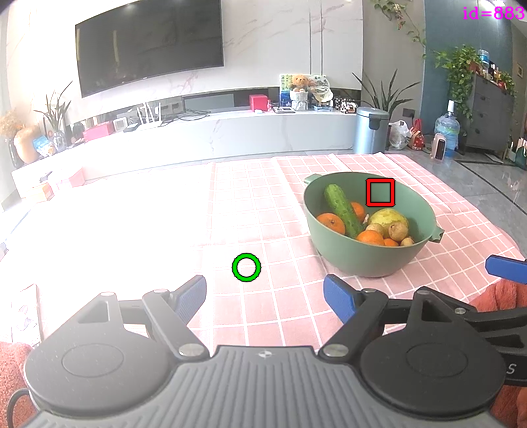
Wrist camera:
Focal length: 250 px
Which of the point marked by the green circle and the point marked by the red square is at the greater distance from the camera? the point marked by the red square
